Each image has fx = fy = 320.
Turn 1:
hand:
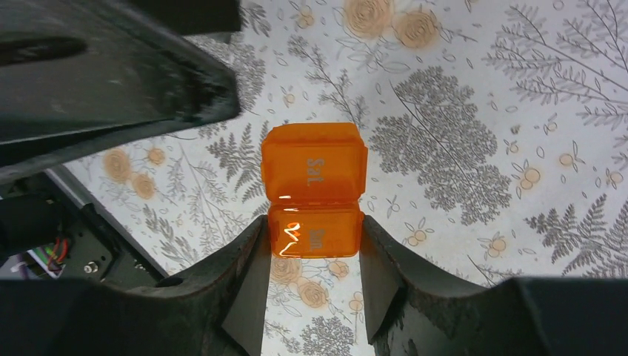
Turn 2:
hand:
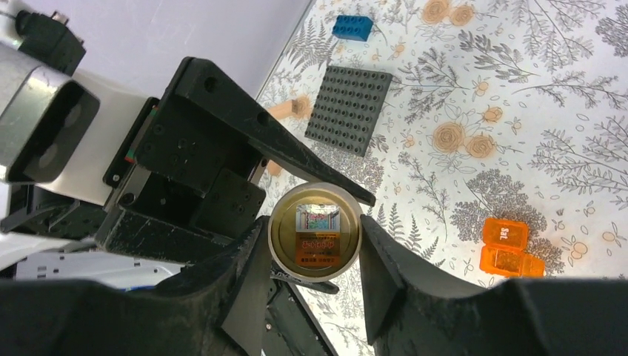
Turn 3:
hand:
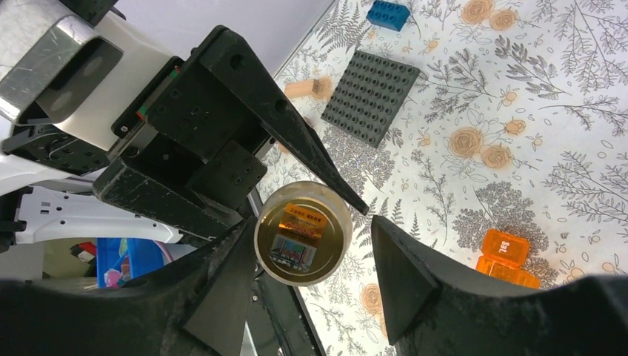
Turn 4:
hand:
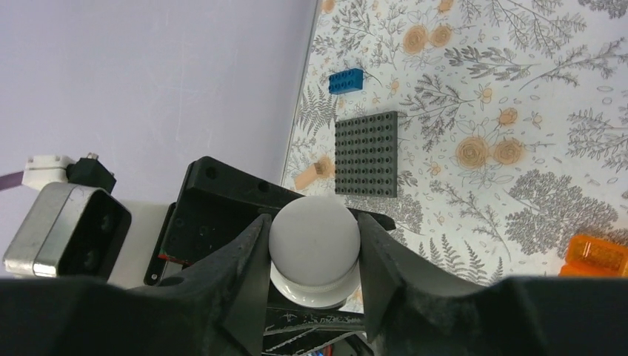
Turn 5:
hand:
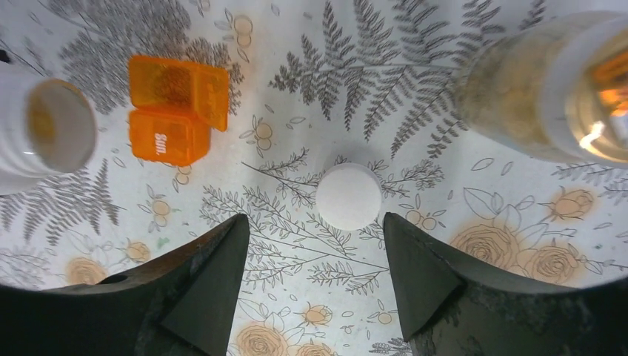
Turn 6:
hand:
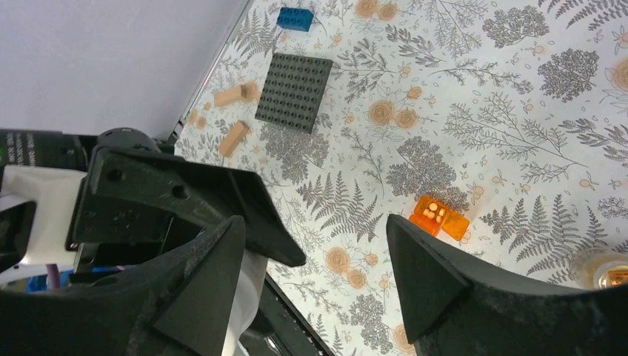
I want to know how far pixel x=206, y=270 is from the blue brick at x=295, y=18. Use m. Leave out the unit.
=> 0.565
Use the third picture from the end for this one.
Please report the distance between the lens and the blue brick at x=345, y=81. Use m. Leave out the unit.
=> 0.533
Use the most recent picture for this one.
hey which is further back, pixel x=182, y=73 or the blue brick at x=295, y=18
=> pixel x=182, y=73
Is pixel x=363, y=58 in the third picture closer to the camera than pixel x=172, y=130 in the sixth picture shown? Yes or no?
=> Yes.
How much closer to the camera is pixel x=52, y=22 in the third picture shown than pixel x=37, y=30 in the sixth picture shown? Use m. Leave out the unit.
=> 0.419
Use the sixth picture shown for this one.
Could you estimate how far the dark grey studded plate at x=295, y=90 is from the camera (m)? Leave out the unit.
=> 0.565
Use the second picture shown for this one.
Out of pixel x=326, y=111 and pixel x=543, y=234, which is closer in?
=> pixel x=543, y=234
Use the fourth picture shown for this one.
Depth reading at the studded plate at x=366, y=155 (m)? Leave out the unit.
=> 0.512
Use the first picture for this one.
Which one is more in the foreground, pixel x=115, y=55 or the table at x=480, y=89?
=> pixel x=115, y=55
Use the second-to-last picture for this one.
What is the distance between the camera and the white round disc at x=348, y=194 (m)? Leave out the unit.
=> 0.187
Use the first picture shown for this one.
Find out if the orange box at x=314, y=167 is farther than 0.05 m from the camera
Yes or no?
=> Yes.
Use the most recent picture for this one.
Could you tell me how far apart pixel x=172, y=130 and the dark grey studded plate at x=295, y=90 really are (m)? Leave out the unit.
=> 0.415
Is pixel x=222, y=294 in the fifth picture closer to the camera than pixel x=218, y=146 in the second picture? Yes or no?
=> Yes.
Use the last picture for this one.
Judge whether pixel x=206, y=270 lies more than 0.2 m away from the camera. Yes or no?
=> No.
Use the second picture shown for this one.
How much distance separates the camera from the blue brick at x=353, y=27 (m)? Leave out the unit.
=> 0.505
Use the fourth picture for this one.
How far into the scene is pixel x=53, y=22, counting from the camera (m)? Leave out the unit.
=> 0.468
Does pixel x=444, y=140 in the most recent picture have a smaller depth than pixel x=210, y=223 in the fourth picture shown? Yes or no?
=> No.
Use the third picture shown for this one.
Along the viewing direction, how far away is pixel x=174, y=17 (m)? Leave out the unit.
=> 0.584
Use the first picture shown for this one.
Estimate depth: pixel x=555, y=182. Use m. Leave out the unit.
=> 0.237
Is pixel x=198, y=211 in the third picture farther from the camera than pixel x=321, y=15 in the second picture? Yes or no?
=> No.
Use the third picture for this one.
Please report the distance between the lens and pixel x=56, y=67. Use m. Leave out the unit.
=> 0.105
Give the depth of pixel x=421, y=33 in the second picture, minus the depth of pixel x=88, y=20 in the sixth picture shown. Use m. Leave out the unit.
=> -0.110
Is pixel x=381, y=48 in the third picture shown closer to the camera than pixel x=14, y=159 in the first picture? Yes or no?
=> No.
